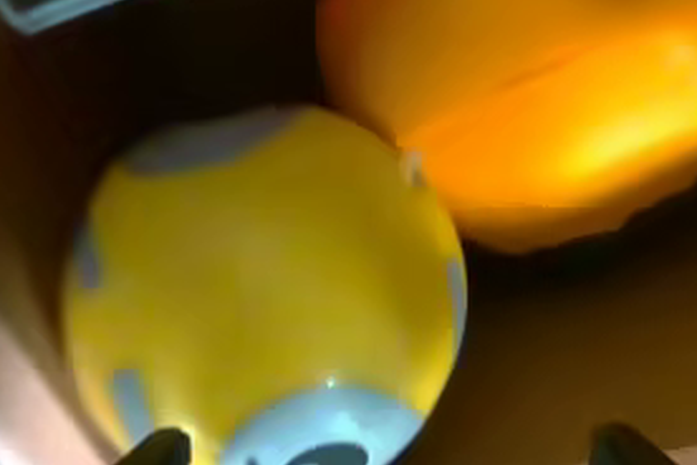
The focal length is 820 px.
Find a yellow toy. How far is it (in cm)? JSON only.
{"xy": [263, 279], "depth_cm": 10.8}
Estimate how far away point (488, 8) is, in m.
0.120
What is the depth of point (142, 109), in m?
0.169
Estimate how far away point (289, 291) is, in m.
0.108
